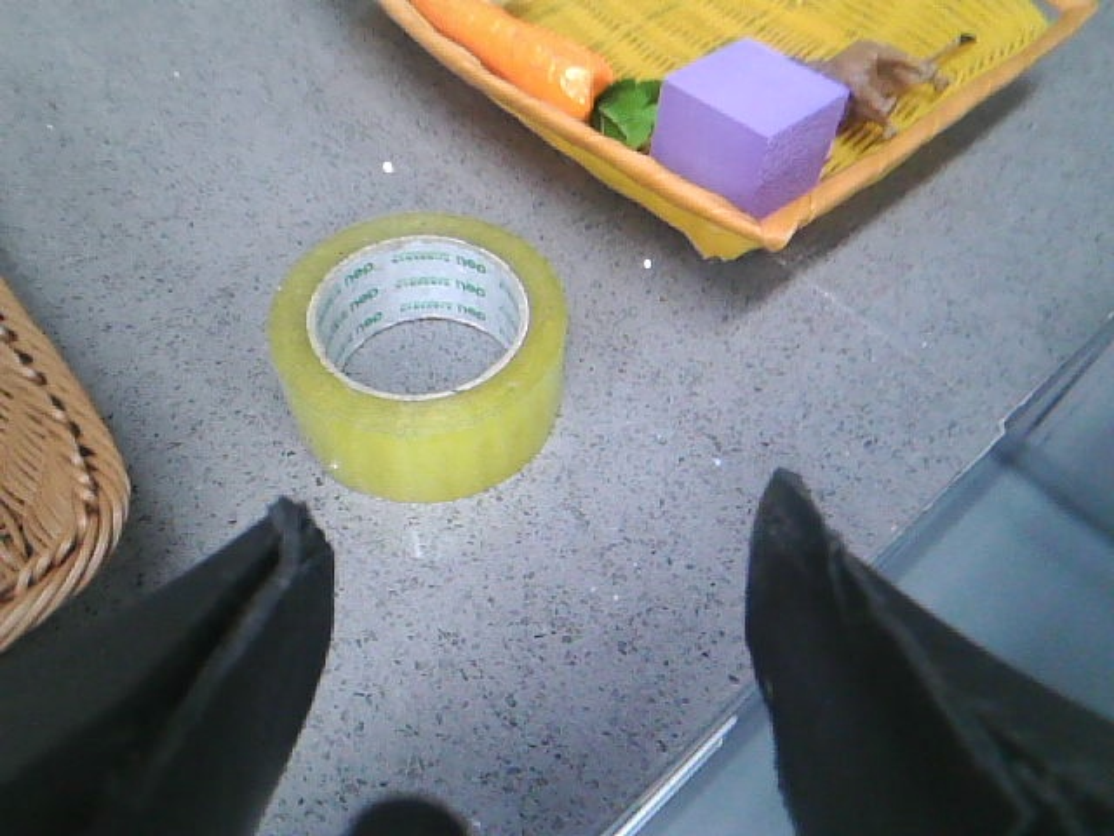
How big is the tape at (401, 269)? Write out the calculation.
True span ≈ 10.4 cm
Opposite edges: (272, 357), (563, 357)
Apparent span = 563 - 272 = 291 px
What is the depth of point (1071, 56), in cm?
53.2
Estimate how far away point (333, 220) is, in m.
0.417
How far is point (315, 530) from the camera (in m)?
0.101
